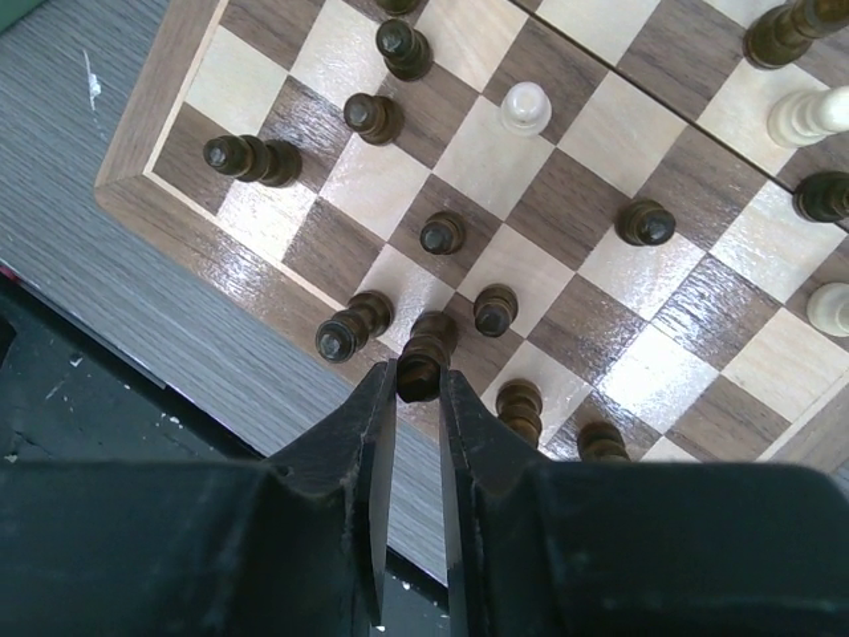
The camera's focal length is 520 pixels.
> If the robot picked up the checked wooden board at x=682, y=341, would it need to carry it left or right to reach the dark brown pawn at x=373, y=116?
Left
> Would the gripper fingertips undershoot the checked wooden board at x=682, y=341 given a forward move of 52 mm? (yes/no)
No
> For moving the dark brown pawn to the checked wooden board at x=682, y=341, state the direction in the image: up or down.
Down
